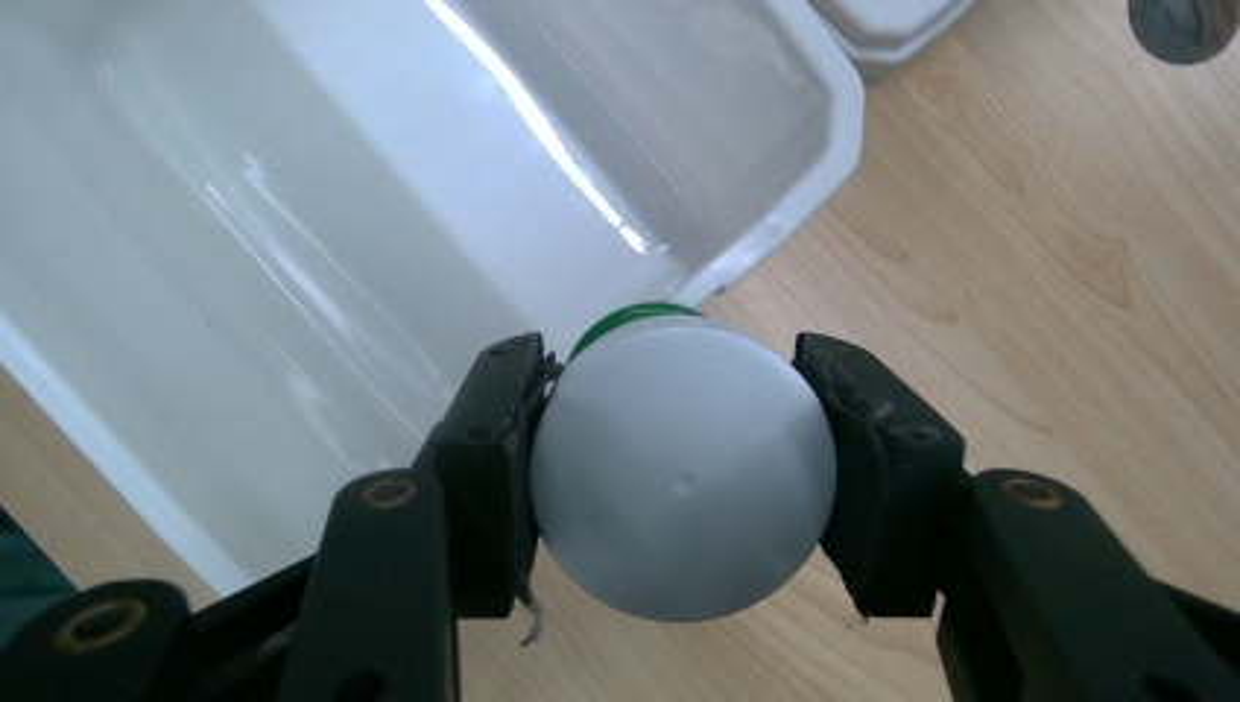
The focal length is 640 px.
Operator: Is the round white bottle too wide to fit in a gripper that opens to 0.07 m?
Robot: no
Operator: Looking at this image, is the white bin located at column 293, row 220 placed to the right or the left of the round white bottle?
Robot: left
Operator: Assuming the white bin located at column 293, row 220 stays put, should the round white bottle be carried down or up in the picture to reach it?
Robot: up
